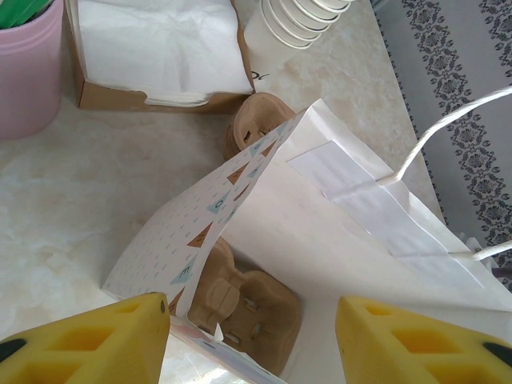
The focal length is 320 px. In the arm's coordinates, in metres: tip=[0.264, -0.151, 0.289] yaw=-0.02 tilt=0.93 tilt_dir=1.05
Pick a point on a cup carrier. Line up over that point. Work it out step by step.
Cup carrier: at (249, 309)
Where the gripper would land: (104, 301)
Gap right in the image ~ 0.167 m
Gap up in the image ~ -0.008 m
Image right, in the arm's axes = (cos(yaw), sin(yaw)) = (cos(-0.02), sin(-0.02)) = (1.000, -0.020)
Image up, in the arm's axes = (-sin(yaw), cos(yaw)) = (0.020, 1.000)
Move = gap right * image right + gap up * image up = 0.167 * (1.000, -0.020) + (-0.008) * (0.020, 1.000) = (0.167, -0.011) m
Target = tip + move = (0.264, -0.151) + (0.167, -0.011) = (0.431, -0.162) m
Distance to move = sqrt(0.167**2 + (-0.011)**2) = 0.167 m
Lined up already (within 0.02 m)? 0.167 >= 0.02, so no
